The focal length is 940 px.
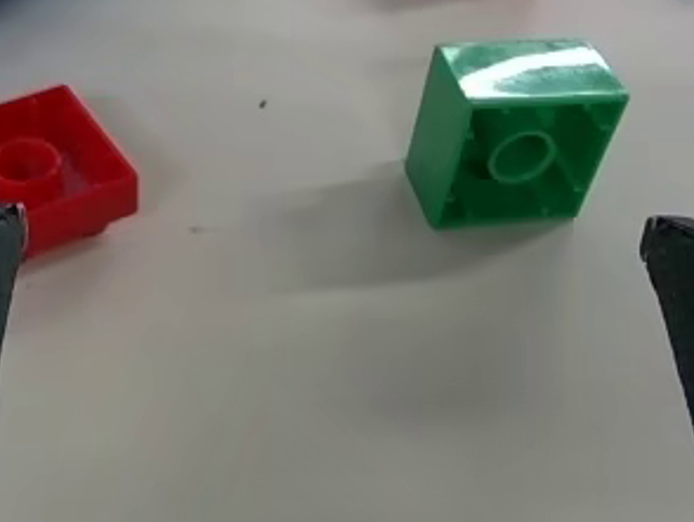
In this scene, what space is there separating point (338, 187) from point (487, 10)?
0.086m

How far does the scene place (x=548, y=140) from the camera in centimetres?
17.7

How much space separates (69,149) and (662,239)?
0.115 metres

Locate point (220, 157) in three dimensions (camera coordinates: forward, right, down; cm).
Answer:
(19.3, -2.6, -2.2)

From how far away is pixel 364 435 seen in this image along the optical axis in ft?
0.497

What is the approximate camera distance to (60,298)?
16.1cm

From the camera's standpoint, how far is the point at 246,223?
0.593 feet

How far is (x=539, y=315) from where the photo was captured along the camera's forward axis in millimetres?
176

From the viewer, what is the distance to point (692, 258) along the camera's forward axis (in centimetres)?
9.7

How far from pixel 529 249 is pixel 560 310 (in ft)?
0.050

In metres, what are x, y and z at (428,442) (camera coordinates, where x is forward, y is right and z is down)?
(0.152, 0.013, 0.029)

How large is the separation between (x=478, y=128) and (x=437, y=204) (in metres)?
0.019

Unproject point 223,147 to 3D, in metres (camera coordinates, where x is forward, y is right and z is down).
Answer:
(0.195, -0.026, -0.024)

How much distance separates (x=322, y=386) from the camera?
0.157 m

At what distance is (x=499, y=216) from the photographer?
0.188 metres

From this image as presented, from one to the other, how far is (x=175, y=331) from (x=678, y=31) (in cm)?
16.7

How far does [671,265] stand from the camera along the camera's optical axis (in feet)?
0.334

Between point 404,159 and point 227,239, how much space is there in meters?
0.046
